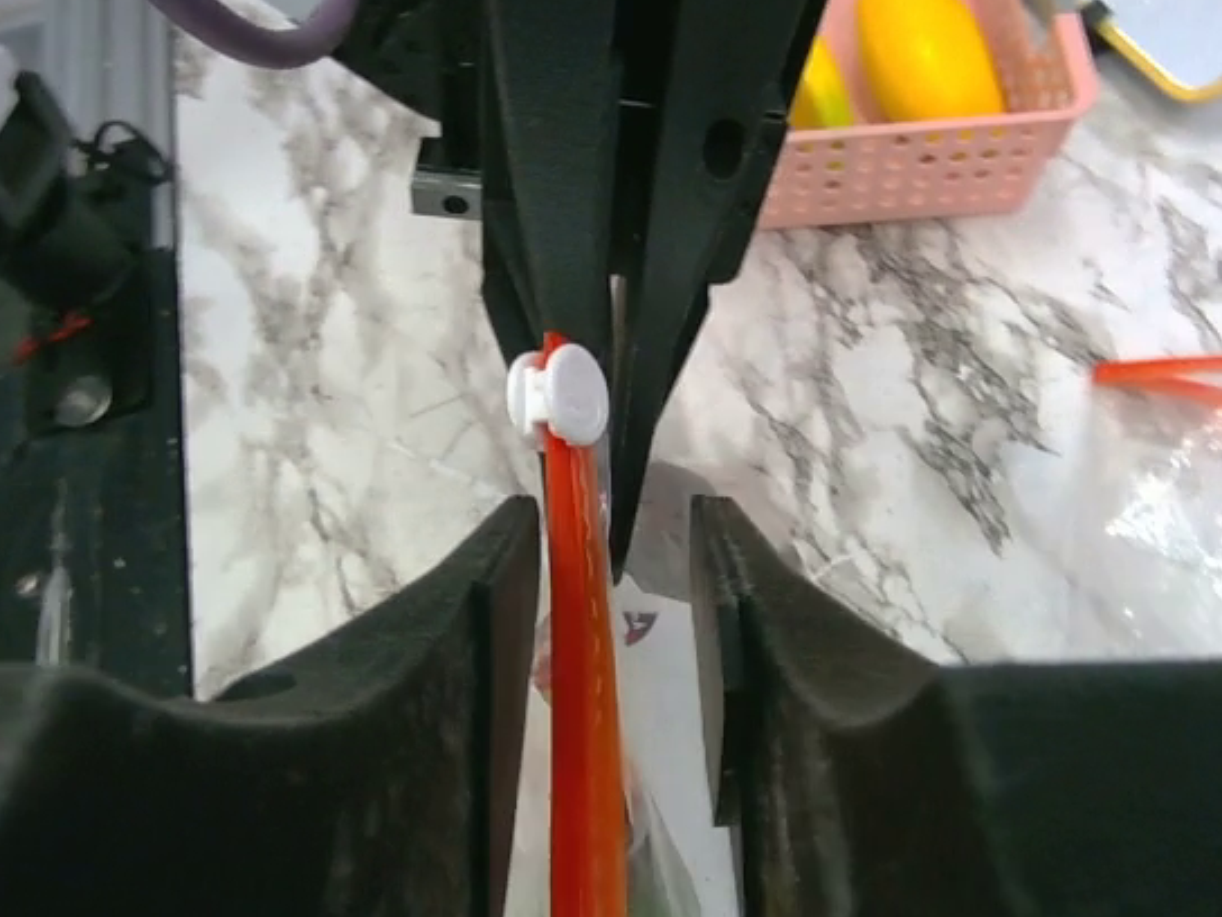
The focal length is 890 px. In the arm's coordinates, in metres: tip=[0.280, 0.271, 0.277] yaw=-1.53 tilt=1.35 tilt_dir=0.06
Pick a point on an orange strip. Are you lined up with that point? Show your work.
Orange strip: at (589, 805)
Going straight down, the gripper lands at: (615, 508)
Error right in the picture ≈ -0.004 m
Error up in the picture ≈ -0.046 m
Picture right, in the arm's axes = (cos(yaw), sin(yaw)) = (cos(-1.53), sin(-1.53)) = (0.041, -0.999)
Picture up, in the arm's axes = (-sin(yaw), cos(yaw)) = (0.999, 0.041)
Move = error right × picture right + error up × picture up = -0.004 × (0.041, -0.999) + (-0.046) × (0.999, 0.041) = (-0.046, 0.002) m
Target = tip + move = (0.280, 0.271) + (-0.046, 0.002) = (0.234, 0.273) m
Distance to move = √((-0.046)² + 0.002²) = 0.046 m
Lined up (within 0.02 m)? 0.046 ≥ 0.02, so no
